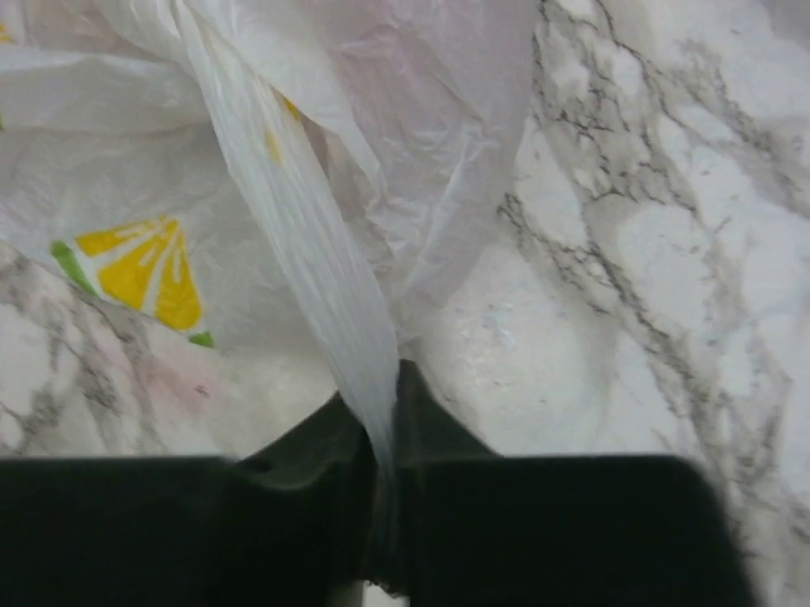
Prompt: For a grab at the centre of this view, which way would the grab be too far relative to the printed lemon slice at [133, 264], right or left?
Response: right

Prompt: Is the printed lemon slice at [133, 264] closer to the image's right edge than to its left edge?
Response: no

